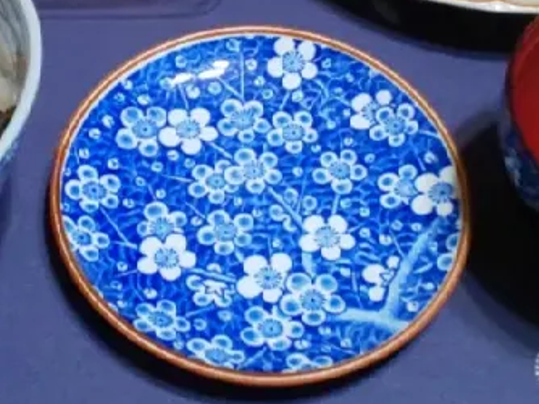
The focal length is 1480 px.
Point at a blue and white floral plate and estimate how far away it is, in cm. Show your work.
Position in the image: (262, 206)
Edges: (55, 173), (465, 241)
Apparent size = √((465 - 55)² + (241 - 173)²) = 416 px
True size ≈ 14.7 cm
Depth = focal length · true size / apparent size = 1480 · 14.7 / 416 = 52.3 cm
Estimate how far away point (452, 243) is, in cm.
50.4
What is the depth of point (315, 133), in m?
0.542
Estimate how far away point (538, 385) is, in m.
0.487
